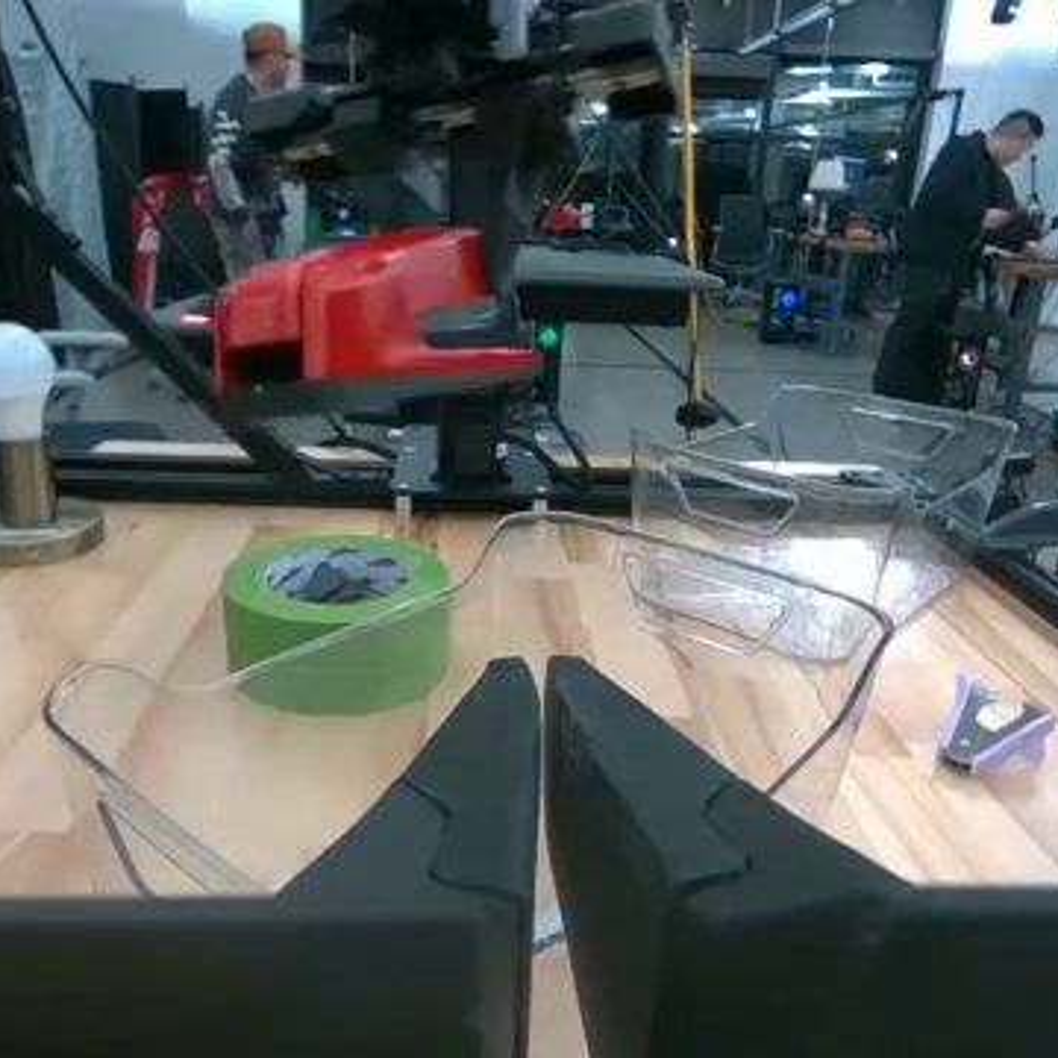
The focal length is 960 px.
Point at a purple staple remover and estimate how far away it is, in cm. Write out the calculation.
Position in the image: (980, 747)
Opposite edges: (950, 717), (1041, 757)
Size in pixels = sqrt((1041 - 950)**2 + (757 - 717)**2) = 99 px
Actual size ~ 4.8 cm
Depth = focal length * actual size / size in pixels = 960 * 4.8 / 99 = 46.5 cm
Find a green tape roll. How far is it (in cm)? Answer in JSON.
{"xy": [315, 583], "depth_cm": 50.2}
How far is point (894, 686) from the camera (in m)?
0.513
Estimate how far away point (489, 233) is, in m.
0.377
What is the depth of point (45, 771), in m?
0.418
